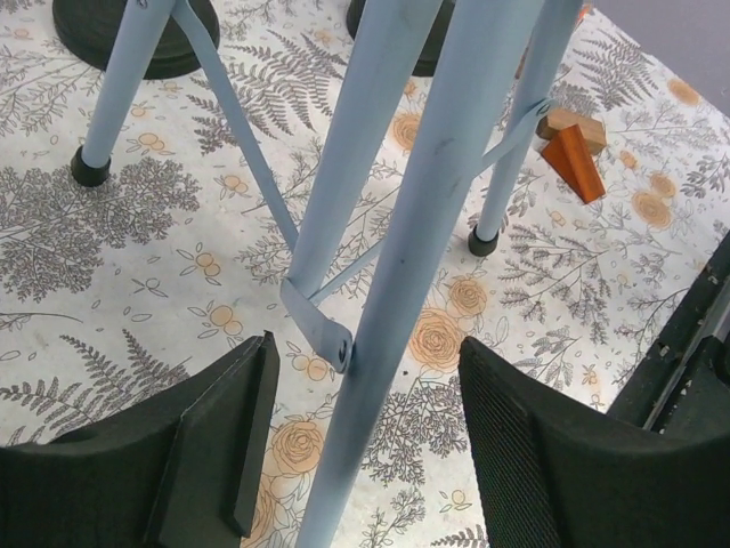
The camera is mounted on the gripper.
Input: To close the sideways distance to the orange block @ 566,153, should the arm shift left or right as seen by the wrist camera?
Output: Right.
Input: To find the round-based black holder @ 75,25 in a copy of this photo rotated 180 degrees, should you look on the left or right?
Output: Right.
